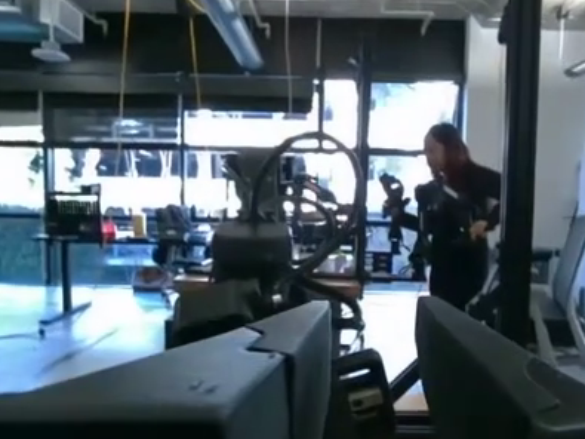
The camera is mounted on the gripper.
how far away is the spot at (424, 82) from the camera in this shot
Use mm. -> 4536 mm
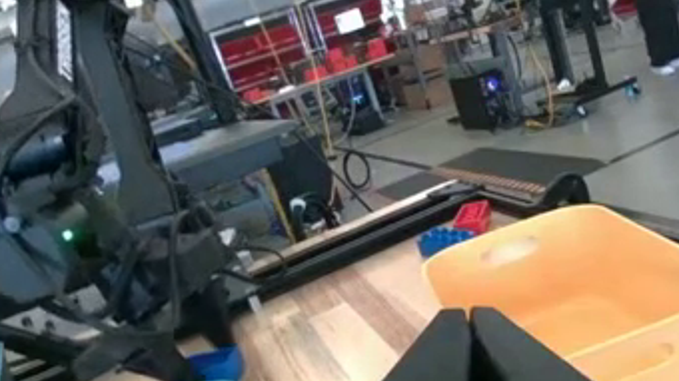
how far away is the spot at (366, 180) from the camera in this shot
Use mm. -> 4640 mm
